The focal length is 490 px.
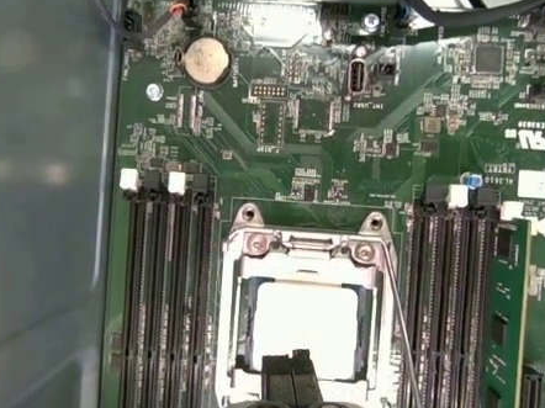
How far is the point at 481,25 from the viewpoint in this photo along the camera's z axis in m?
0.210

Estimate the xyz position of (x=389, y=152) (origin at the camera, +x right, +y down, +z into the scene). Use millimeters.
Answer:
(51, -23, 213)

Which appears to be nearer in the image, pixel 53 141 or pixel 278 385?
pixel 278 385

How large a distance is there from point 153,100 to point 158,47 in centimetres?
2.4

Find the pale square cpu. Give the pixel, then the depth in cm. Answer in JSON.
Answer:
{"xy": [306, 322], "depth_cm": 21.1}

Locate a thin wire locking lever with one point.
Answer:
[401, 328]

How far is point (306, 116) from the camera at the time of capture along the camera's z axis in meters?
0.215

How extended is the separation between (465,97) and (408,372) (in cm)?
12.2

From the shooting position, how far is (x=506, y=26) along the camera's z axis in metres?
0.210

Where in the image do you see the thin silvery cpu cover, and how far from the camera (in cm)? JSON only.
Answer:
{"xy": [306, 260], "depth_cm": 21.1}

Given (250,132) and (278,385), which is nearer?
(278,385)

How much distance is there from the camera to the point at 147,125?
21.9 cm

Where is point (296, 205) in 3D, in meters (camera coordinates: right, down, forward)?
(0.011, 0.000, 0.217)

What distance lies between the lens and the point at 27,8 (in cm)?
14.6

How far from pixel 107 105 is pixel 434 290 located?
16.3 cm

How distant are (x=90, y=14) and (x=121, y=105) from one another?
1.70 inches

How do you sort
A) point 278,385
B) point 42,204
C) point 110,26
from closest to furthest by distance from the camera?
point 278,385, point 42,204, point 110,26

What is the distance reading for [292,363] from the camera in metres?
0.150

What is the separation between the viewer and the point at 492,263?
20.7 centimetres

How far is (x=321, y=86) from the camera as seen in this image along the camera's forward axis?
0.214 metres
